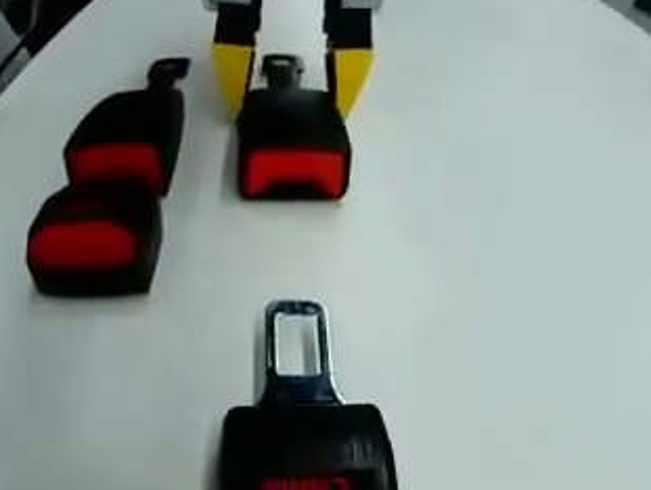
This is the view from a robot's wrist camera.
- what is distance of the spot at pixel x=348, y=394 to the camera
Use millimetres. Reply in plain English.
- From the viewpoint of this photo, the spot at pixel x=348, y=394 is 151 mm away.
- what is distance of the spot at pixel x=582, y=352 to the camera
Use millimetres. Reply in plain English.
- From the viewpoint of this photo, the spot at pixel x=582, y=352 is 176 mm away.
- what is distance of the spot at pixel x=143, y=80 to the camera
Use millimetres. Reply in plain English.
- From the viewpoint of this photo, the spot at pixel x=143, y=80 is 282 mm away.
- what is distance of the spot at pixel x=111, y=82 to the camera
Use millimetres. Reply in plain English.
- From the viewpoint of this photo, the spot at pixel x=111, y=82 is 279 mm away.
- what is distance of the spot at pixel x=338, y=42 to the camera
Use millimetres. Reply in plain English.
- From the viewpoint of this photo, the spot at pixel x=338, y=42 is 224 mm away.
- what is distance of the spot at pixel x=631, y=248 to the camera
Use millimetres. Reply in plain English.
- From the viewpoint of this photo, the spot at pixel x=631, y=248 is 233 mm away.
